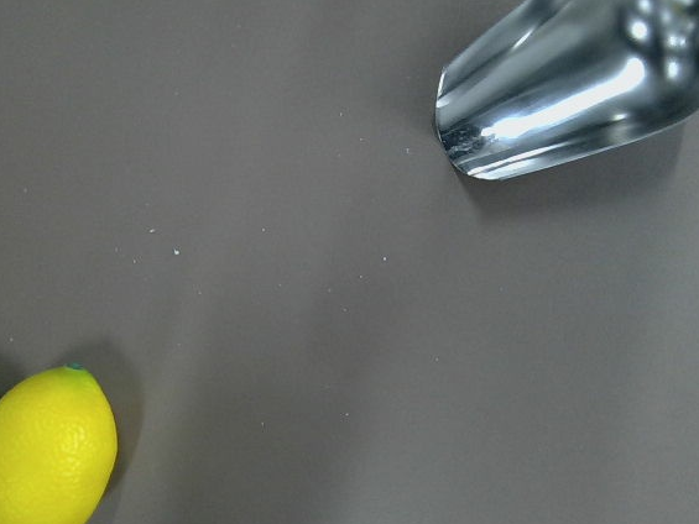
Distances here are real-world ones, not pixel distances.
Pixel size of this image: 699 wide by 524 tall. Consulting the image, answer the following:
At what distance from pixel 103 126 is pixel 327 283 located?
0.542 ft

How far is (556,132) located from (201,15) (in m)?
0.219

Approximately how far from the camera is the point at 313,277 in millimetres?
322

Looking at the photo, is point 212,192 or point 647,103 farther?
point 212,192

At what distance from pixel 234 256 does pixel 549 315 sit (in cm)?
17.8

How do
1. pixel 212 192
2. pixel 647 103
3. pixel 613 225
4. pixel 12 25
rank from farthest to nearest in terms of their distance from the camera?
pixel 12 25, pixel 212 192, pixel 613 225, pixel 647 103

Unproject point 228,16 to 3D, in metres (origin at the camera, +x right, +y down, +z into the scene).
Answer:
(-0.073, -0.147, 0.346)

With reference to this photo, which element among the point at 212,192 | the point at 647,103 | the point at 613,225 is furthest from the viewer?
the point at 212,192

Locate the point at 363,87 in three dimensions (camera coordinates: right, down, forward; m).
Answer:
(0.008, -0.101, 0.333)

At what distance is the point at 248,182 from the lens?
0.332 metres

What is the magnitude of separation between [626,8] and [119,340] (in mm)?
327

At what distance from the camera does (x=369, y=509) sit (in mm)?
304

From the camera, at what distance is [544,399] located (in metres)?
0.303

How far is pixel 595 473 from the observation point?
29.6cm

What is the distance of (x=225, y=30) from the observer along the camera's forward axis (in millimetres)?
345

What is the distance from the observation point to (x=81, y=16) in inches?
13.94

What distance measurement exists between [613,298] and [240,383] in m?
0.208

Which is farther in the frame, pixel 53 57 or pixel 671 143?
pixel 53 57

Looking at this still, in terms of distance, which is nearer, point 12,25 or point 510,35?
point 510,35

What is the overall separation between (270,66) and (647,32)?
20.5cm

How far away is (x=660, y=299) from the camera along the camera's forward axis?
305mm

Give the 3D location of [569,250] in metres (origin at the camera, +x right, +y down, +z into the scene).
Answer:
(0.120, -0.006, 0.312)

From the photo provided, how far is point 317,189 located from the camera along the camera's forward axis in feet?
1.076
